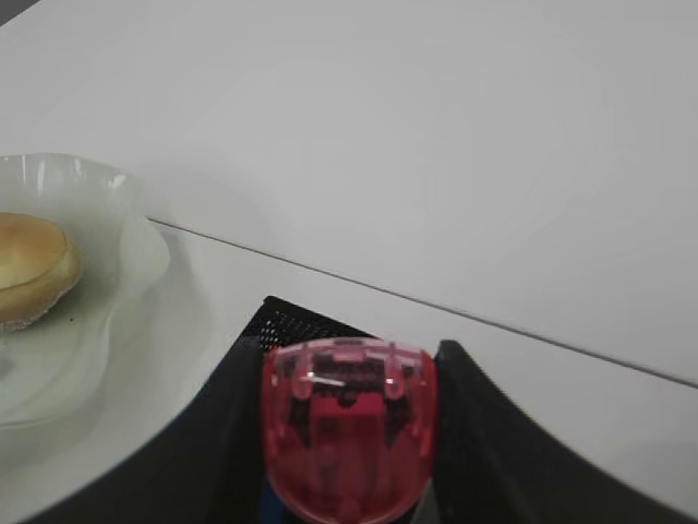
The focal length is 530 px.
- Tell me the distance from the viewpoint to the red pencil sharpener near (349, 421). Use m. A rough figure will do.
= 0.10
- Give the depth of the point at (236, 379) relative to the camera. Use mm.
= 96
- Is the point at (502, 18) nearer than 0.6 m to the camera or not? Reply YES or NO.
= YES
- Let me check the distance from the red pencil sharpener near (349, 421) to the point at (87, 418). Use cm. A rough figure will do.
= 23
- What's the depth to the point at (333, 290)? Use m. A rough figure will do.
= 0.31
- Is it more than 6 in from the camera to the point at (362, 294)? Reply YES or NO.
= YES
